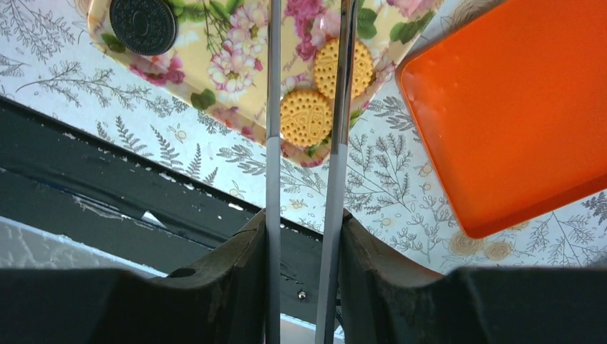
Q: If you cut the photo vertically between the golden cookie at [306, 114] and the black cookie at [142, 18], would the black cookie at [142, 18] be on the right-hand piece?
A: no
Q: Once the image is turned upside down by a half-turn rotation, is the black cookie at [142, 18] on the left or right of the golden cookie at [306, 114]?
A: right
